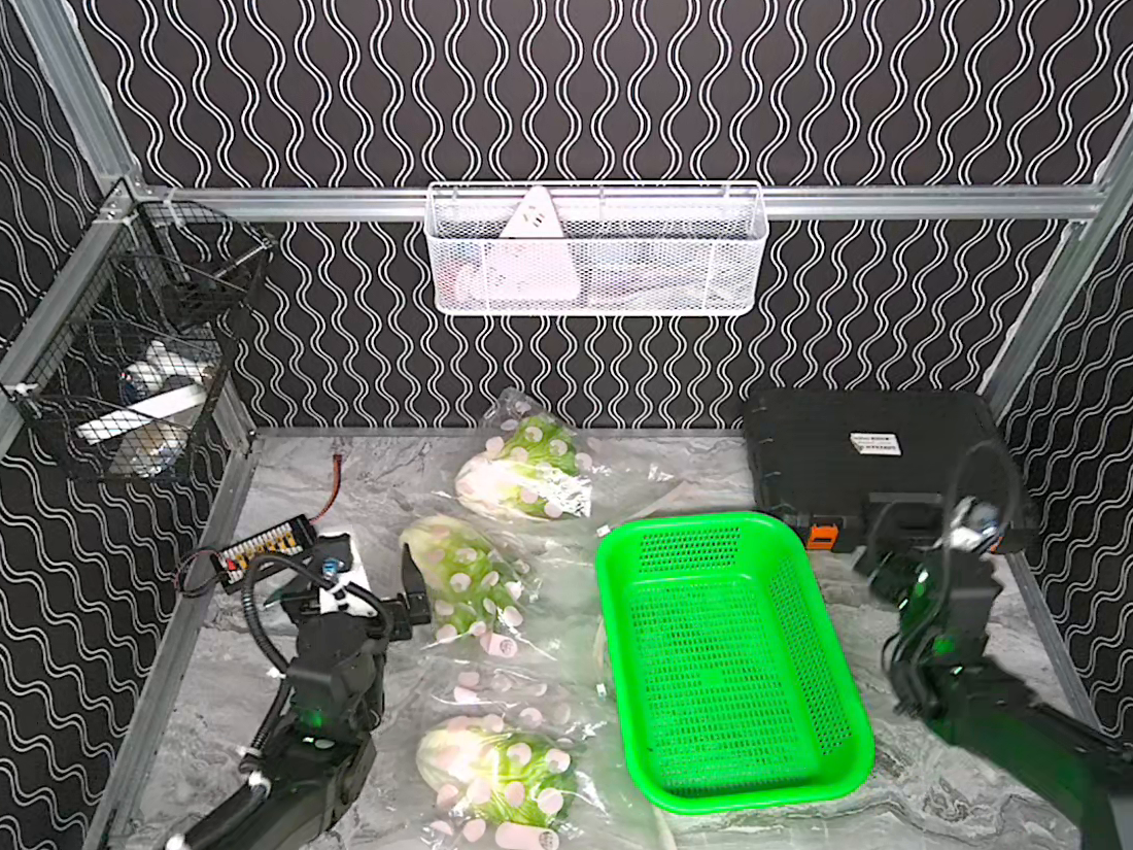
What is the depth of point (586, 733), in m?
0.826
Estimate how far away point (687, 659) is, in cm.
97.5
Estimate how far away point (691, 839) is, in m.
0.847
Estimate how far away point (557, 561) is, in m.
1.086
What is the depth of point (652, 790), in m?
0.789
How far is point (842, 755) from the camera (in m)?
0.813
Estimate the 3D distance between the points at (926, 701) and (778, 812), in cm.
26.7
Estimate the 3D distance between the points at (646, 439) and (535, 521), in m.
0.267
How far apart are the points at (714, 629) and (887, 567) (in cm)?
26.0
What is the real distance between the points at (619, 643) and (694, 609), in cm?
17.5
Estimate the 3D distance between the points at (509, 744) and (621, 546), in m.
0.312
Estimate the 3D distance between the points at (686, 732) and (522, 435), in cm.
46.2
